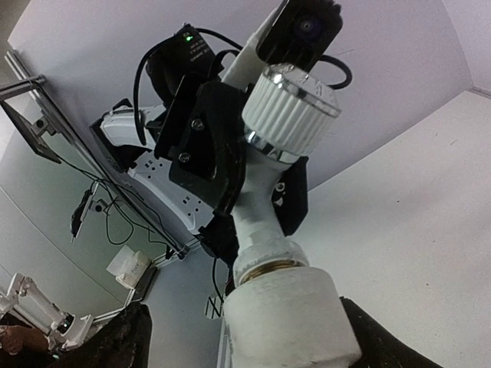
The off-center distance of the ribbed white knob at pixel (289,108) from the gripper centerline is 0.016 meters to the right.
The axial distance from the jaws to the ribbed white knob at pixel (289,108) is 0.035 meters.
The up/down move of the end effector in its own frame that lines it up with the ribbed white knob at pixel (289,108) is 0.071 meters up.
